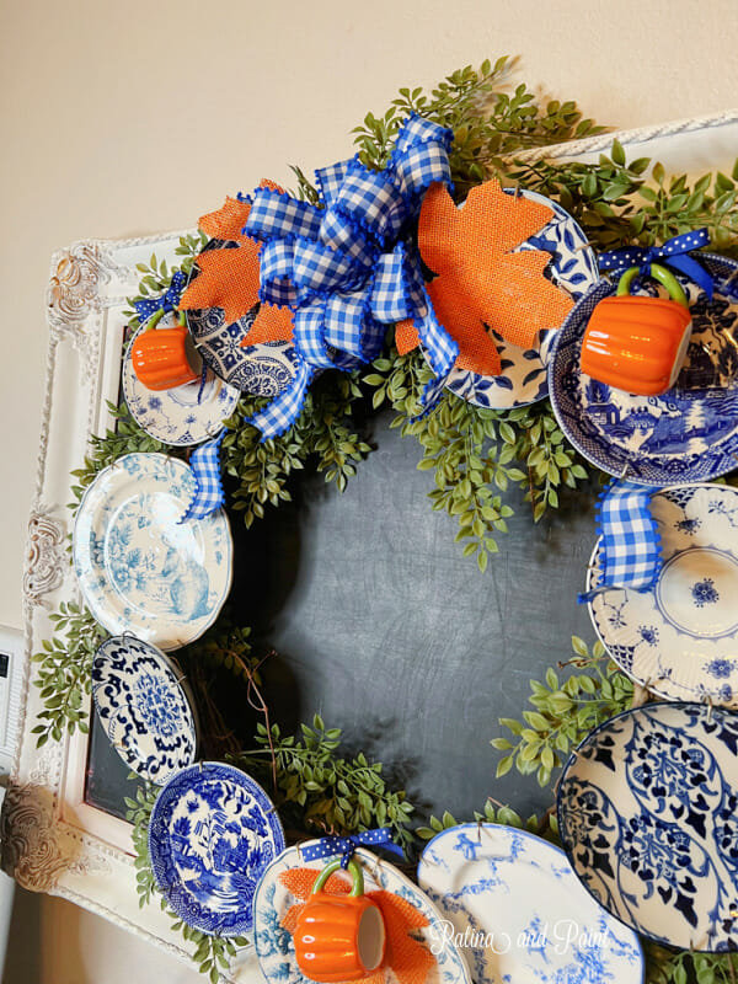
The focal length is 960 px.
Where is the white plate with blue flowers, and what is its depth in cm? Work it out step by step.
Pixel: (151, 551)
Edge pixels: (122, 458), (176, 647)
Size in pixels = √((176 − 122)² + (647 − 458)²) = 197 px
Physical size ≈ 19.0 cm
Distance = focal length × physical size ÷ size in pixels = 960 × 19.0 ÷ 197 = 92.6 cm
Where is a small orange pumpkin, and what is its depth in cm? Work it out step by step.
Pixel: (638, 337)
Edge pixels: (610, 385), (673, 277)
Size in pixels = √((673 − 610)² + (385 − 277)²) = 125 px
Physical size ≈ 7.9 cm
Distance = focal length × physical size ÷ size in pixels = 960 × 7.9 ÷ 125 = 60.7 cm
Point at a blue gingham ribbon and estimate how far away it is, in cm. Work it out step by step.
Pixel: (352, 266)
Edge pixels: (276, 436), (413, 116)
Size in pixels = √((413 − 276)² + (436 − 116)²) = 348 px
Physical size ≈ 26.0 cm
Distance = focal length × physical size ÷ size in pixels = 960 × 26.0 ÷ 348 = 71.7 cm
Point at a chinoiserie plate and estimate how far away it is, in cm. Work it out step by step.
Pixel: (533, 361)
Edge pixels: (493, 407), (575, 220)
Size in pixels = √((575 − 493)² + (407 − 220)²) = 204 px
Physical size ≈ 14.8 cm
Distance = focal length × physical size ÷ size in pixels = 960 × 14.8 ÷ 204 = 69.6 cm
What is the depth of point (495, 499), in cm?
73.8
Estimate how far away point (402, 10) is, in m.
0.848
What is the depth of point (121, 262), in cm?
103.0
